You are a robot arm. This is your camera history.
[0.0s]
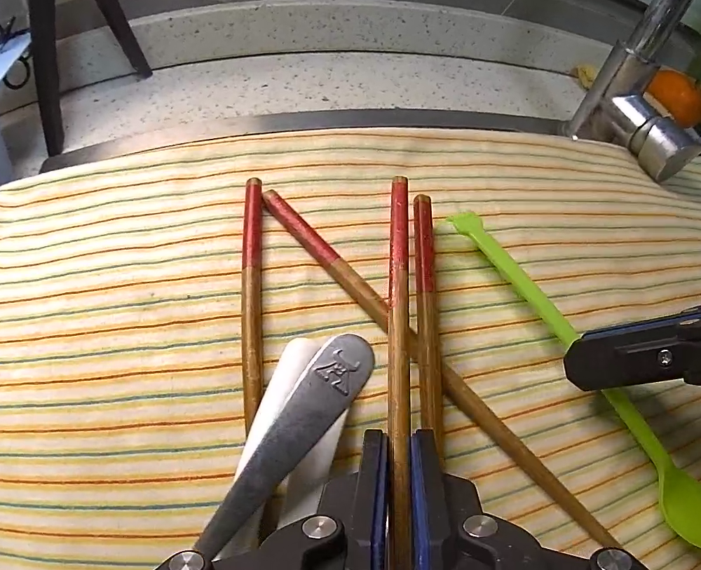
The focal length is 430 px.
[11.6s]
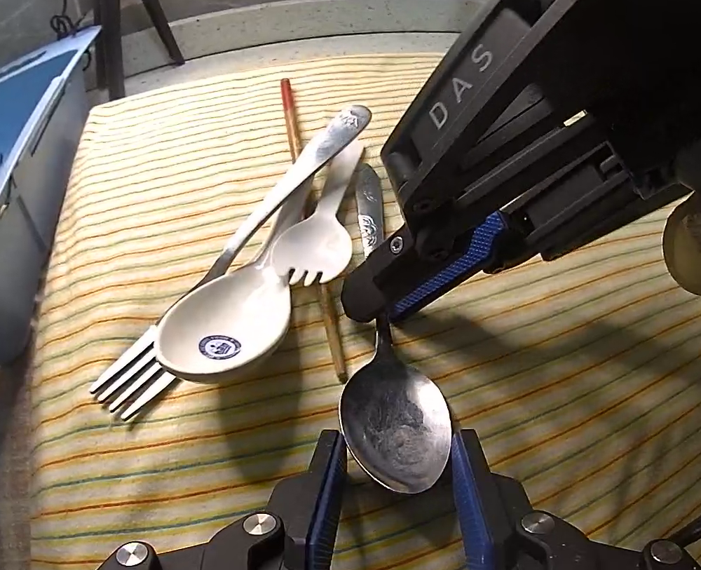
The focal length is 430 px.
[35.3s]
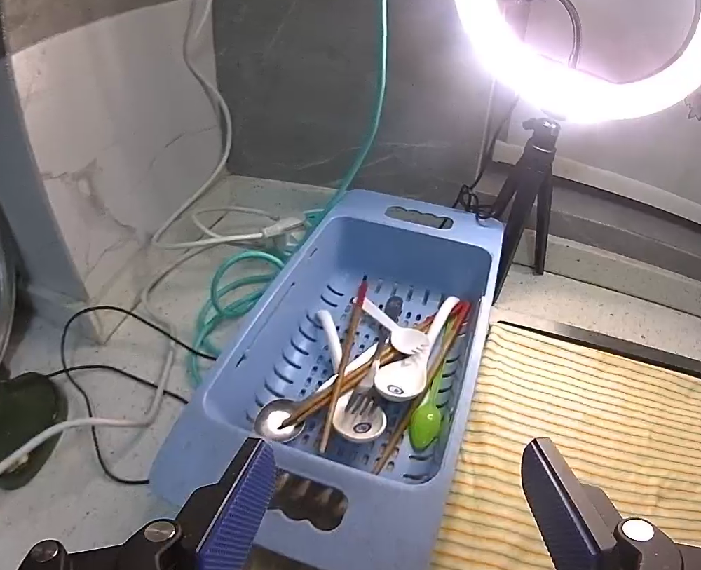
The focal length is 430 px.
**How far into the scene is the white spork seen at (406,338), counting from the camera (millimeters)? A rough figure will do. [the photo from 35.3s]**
I'd say 393 mm.

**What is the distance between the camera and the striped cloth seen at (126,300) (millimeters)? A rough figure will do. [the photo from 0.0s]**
Close to 153 mm.

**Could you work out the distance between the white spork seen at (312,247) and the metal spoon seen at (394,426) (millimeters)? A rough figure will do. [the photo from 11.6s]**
Estimated: 81 mm.

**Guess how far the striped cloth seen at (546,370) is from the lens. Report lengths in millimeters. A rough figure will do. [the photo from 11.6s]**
Looks like 145 mm.

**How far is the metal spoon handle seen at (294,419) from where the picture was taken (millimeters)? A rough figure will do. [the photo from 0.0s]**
About 116 mm.

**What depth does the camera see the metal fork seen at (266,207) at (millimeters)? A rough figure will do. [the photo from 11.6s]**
Depth: 177 mm.

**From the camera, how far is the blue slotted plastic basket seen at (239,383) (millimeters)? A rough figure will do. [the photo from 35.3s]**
I'd say 321 mm.

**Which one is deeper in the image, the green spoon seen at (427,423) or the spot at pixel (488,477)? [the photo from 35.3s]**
The green spoon seen at (427,423) sits farther back.

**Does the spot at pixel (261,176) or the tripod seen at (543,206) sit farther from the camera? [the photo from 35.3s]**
The spot at pixel (261,176), I'd say.

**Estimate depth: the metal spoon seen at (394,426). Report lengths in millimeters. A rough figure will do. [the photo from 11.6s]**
That's 123 mm.

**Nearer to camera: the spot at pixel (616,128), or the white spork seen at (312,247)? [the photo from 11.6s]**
The spot at pixel (616,128) is nearer the lens.

